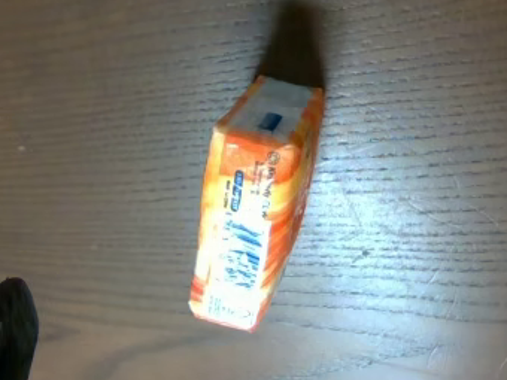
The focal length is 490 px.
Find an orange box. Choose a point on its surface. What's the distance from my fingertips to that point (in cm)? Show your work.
Where the fingertips would meet: at (265, 312), depth ~ 9.5 cm
Orange box: at (260, 167), depth ~ 13.6 cm
Forward = object depth - fingertip depth = 13.6 - 9.5 = 4.1 cm
Right of the fingertips ~ -0.2 cm
Down from the fingertips ~ -2.6 cm
Distance = sqrt(forward**2 + right**2 + down**2) = sqrt(4.1**2 + (-0.2)**2 + (-2.6)**2) = 4.9 cm
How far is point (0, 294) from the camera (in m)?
0.09
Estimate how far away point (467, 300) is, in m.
0.20
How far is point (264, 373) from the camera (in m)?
0.25
